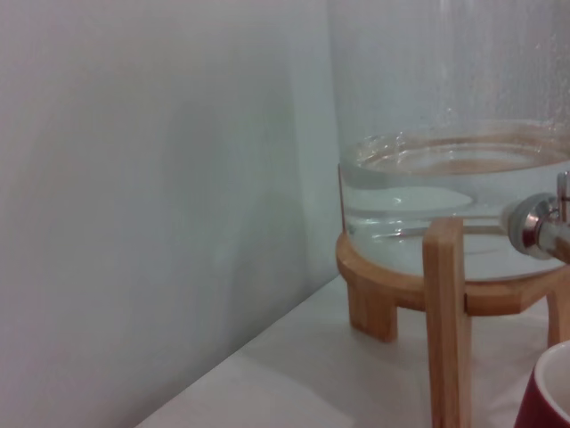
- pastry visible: no
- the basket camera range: no basket in view
